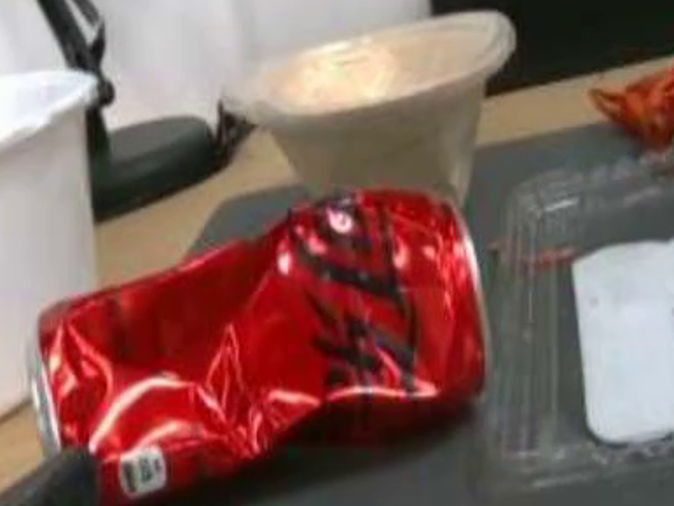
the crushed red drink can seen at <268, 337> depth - 267 mm
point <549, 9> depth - 666 mm
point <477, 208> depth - 461 mm
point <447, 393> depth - 262 mm
